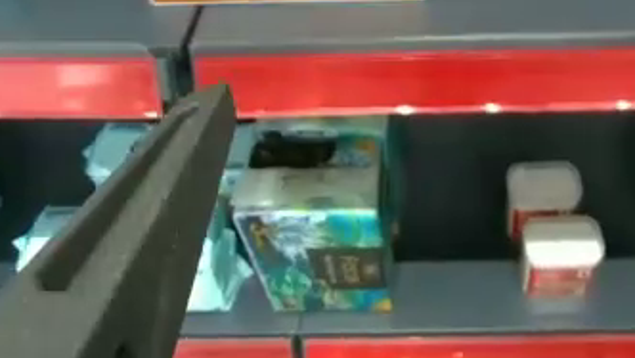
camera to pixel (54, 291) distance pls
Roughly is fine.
Roughly 0.09 m
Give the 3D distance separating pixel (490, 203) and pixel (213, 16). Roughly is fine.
Roughly 0.47 m
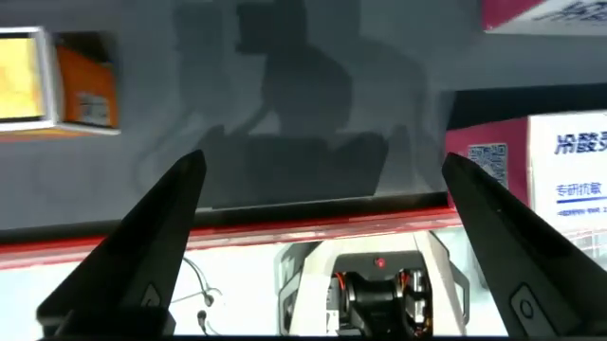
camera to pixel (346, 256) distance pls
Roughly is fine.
Roughly 0.88 m
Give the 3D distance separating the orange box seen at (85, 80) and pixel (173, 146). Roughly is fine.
Roughly 0.05 m
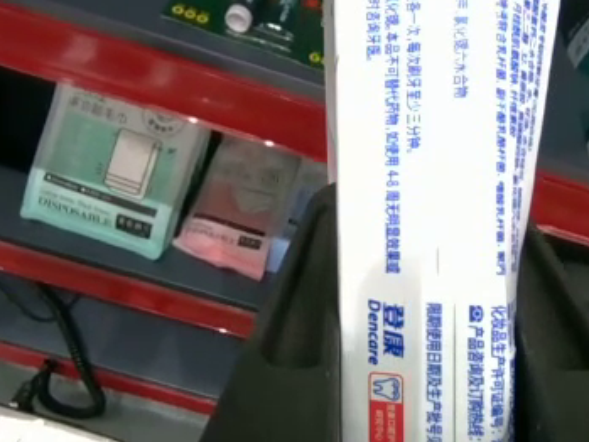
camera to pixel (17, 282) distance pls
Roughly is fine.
Roughly 1.07 m
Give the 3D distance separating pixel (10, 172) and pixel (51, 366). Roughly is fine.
Roughly 0.46 m
